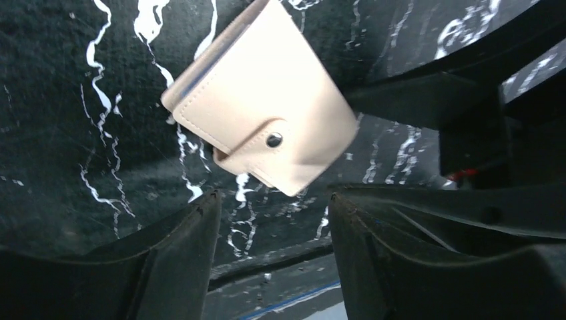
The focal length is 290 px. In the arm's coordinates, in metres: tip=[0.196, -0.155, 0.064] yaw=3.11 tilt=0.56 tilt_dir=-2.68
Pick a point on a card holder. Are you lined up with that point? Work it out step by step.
Card holder: pixel (254, 98)
Where the gripper would land: (247, 164)
Offset right in the image ≈ 0.008 m
Offset up in the image ≈ 0.040 m
Image right, in the arm's axes = (cos(yaw), sin(yaw)) = (cos(3.11), sin(3.11)) = (-1.000, 0.032)
Image up, in the arm's axes = (-sin(yaw), cos(yaw)) = (-0.032, -1.000)
Move = offset right * image right + offset up * image up = 0.008 * (-1.000, 0.032) + 0.040 * (-0.032, -1.000) = (-0.009, -0.040) m
Target = tip + move = (0.196, -0.155) + (-0.009, -0.040) = (0.187, -0.195) m
Distance to move = sqrt((-0.009)^2 + (-0.040)^2) = 0.041 m
Lined up (within 0.02 m)? 0.041 >= 0.02, so no
